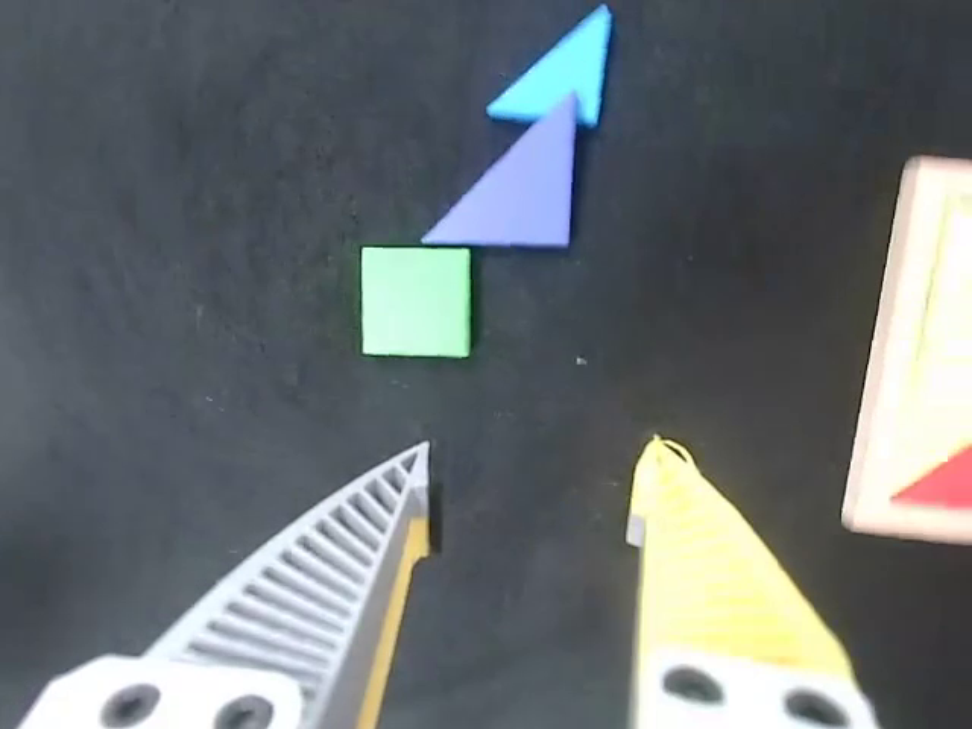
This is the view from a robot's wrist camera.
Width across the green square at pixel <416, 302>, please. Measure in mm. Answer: roughly 36 mm
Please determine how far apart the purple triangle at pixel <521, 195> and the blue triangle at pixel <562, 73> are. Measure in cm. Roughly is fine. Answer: About 4 cm apart.
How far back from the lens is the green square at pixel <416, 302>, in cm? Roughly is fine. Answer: It's about 22 cm away.
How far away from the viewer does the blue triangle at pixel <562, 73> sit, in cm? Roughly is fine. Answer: The depth is 22 cm.
